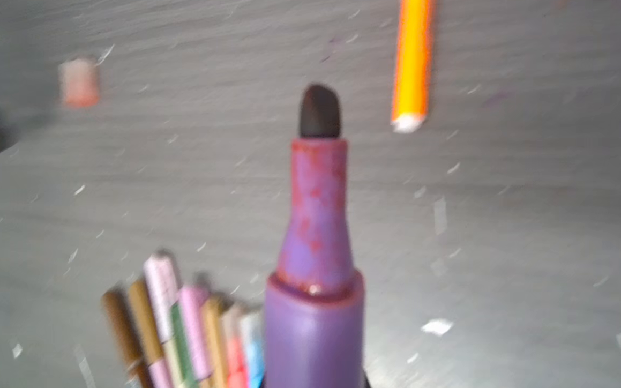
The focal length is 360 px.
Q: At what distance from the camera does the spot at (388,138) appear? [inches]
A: Around 8.3 in.
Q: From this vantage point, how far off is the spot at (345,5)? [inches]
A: The camera is 8.6 in from the spot at (345,5).
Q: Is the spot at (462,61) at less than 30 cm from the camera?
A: yes
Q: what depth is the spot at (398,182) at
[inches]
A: The spot at (398,182) sits about 8.2 in away.
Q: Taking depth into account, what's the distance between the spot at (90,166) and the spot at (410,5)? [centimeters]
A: Roughly 29.7 cm.
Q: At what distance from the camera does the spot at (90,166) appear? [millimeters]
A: Estimated at 327 mm.
